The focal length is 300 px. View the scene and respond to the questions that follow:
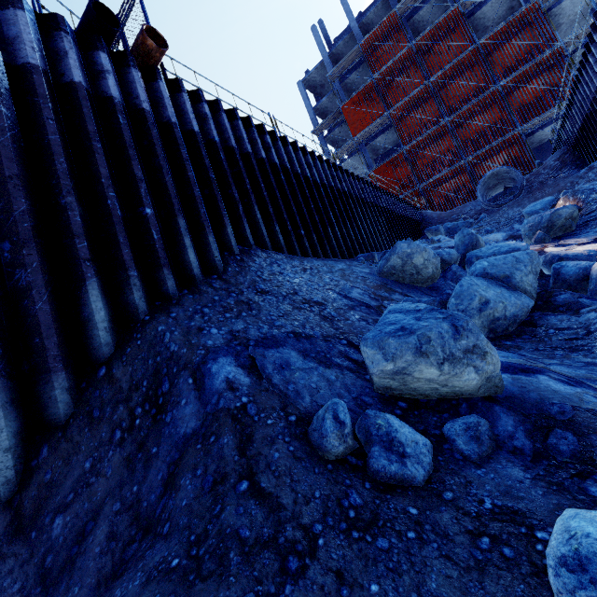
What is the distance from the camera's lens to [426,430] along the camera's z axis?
2414mm

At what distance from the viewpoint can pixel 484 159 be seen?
26484mm

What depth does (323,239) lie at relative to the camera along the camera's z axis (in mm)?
8461

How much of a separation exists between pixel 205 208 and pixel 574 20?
125 ft

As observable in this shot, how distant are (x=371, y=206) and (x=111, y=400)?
12.3m

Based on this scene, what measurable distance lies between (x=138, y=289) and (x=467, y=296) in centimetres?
456

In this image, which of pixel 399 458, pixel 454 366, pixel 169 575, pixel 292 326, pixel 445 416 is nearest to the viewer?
pixel 169 575

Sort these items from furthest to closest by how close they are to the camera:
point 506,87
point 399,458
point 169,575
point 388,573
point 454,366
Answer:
point 506,87
point 454,366
point 399,458
point 169,575
point 388,573

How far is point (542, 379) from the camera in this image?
2562mm

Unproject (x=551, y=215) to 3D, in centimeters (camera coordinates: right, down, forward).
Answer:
(740, -244, 872)

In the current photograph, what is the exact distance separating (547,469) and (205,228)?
520 centimetres

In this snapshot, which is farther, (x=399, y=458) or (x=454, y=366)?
(x=454, y=366)

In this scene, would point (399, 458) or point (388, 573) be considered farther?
point (399, 458)

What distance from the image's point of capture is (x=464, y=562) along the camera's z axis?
1.50m

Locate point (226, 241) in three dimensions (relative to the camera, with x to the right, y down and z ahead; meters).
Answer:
(-1.36, -1.08, 5.62)

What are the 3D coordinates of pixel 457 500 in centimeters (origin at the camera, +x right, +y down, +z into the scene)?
(96, 122, 181)

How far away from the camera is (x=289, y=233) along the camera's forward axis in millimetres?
7270

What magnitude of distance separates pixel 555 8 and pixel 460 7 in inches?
270

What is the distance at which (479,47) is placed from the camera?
2405cm

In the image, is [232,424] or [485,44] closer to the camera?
[232,424]

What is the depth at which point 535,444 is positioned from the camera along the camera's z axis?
6.74ft

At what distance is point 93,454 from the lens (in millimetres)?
2744

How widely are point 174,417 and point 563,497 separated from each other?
292 centimetres
